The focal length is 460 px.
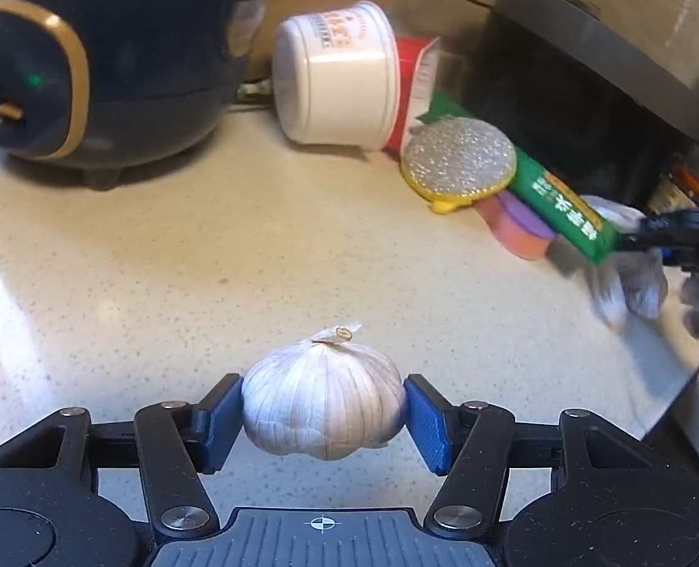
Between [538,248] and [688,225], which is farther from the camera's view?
[538,248]

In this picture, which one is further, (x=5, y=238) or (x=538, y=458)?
(x=5, y=238)

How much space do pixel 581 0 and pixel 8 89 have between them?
681mm

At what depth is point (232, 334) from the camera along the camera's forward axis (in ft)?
0.860

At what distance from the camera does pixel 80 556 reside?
0.046 meters

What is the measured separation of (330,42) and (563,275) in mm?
311

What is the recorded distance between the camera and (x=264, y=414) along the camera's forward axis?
122mm

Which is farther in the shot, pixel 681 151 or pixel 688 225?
pixel 681 151

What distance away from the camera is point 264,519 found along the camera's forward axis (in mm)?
61

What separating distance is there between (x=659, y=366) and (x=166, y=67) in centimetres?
50.0

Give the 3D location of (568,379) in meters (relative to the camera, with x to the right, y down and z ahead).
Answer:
(0.174, 0.076, 0.329)

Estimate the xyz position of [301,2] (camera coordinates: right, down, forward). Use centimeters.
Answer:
(-4.6, -29.4, 41.3)

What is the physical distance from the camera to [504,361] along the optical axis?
0.320m

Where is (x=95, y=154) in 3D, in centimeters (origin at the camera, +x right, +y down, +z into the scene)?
(-16.8, -8.6, 26.3)

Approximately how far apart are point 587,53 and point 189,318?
488 mm

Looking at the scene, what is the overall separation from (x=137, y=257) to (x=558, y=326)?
337mm

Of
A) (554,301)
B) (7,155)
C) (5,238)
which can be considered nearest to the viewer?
(5,238)

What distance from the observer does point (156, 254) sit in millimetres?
283

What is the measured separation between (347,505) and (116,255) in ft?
0.684

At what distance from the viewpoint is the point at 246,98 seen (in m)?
0.451

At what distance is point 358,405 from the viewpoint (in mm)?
121

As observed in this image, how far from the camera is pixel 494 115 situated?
1.830ft

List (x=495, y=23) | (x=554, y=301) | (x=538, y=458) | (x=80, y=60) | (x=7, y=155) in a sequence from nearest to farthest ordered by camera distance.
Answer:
(x=538, y=458), (x=80, y=60), (x=7, y=155), (x=554, y=301), (x=495, y=23)
